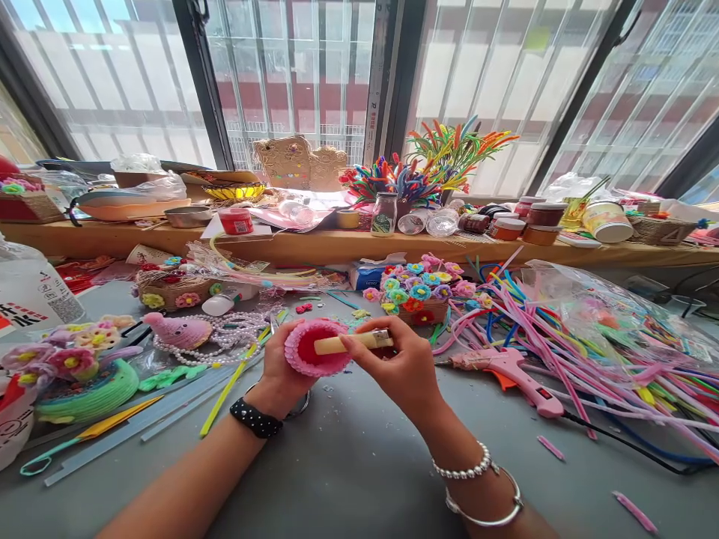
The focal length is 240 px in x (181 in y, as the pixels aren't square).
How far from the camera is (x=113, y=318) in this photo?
282 millimetres

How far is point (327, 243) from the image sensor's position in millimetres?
537

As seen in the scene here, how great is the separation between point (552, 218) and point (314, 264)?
570 mm

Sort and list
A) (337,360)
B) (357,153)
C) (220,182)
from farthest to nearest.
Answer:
(357,153), (220,182), (337,360)

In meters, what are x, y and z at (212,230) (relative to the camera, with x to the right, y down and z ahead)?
(-0.303, -0.106, 0.477)

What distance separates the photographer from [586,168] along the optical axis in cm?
106.8

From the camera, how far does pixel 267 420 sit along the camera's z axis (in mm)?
217

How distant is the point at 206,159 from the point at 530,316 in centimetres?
134.5

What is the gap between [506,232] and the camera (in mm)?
561

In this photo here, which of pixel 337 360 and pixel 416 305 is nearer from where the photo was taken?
pixel 337 360

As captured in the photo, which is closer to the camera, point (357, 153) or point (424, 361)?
point (424, 361)

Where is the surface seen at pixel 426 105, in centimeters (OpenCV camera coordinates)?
(24.8, -81.2, 87.2)

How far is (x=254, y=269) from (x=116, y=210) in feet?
1.283

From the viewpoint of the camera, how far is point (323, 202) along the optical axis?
2.697ft

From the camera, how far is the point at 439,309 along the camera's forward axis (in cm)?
43.2

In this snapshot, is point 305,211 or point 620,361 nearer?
point 620,361

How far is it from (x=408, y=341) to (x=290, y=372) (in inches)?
5.18

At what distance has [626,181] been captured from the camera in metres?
1.129

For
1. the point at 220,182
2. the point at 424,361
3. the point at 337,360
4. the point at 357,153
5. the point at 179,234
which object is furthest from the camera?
the point at 357,153

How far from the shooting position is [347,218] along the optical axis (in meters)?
0.597

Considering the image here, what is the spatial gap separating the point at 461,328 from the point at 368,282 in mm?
220

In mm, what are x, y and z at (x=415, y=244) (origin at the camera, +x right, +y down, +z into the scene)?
(125, -74, 532)

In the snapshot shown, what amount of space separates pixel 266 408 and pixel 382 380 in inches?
4.79
